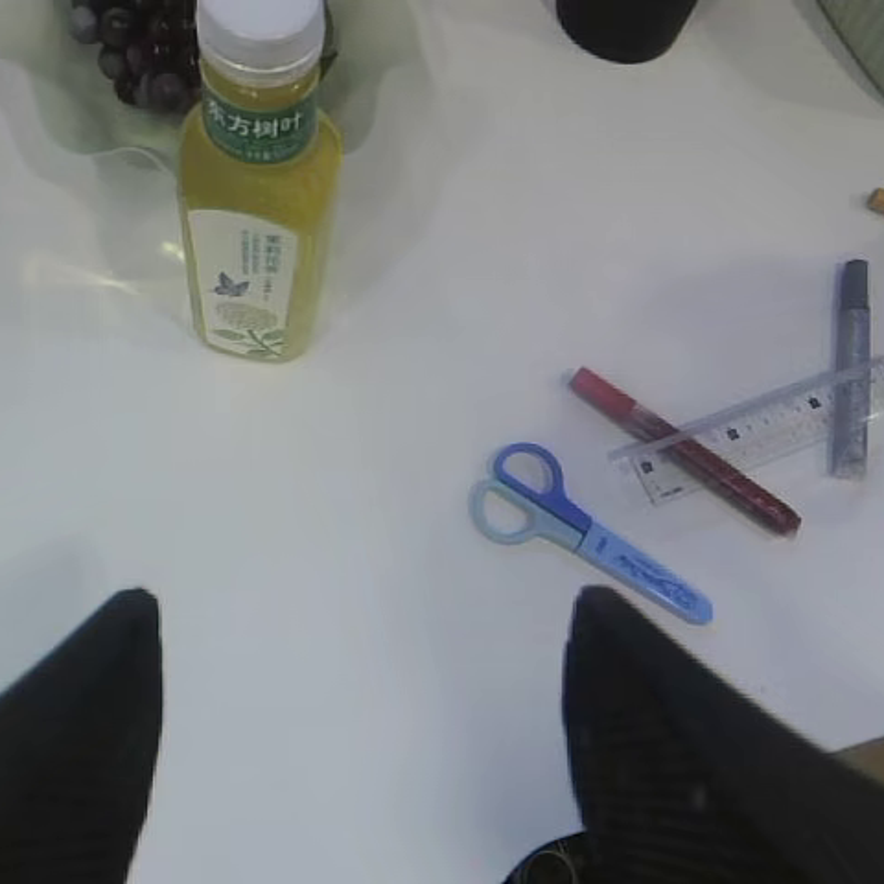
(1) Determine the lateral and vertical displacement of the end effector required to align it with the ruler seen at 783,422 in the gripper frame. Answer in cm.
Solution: 21.6 cm to the right; 9.9 cm down
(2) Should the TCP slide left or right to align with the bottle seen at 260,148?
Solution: left
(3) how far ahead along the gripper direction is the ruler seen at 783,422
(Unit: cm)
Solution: 33.1 cm
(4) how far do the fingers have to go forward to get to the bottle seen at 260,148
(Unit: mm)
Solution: 227 mm
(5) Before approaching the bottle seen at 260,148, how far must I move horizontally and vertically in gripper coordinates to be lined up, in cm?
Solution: 3.5 cm to the left; 4.5 cm up
